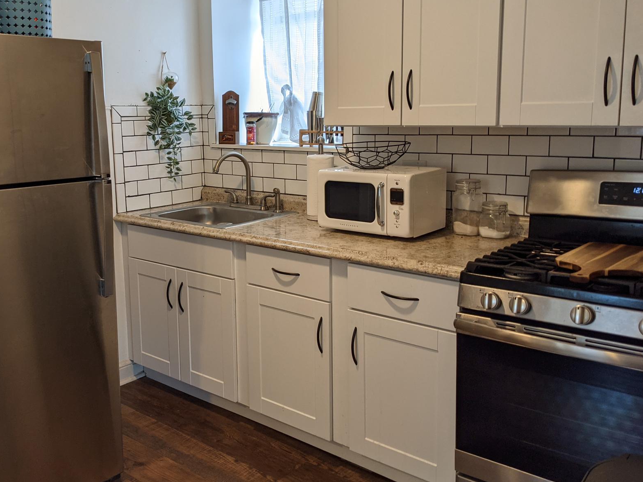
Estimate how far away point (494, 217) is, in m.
2.576
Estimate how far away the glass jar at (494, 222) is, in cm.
263.1
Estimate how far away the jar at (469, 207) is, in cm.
269.6
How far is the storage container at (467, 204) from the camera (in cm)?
269.6
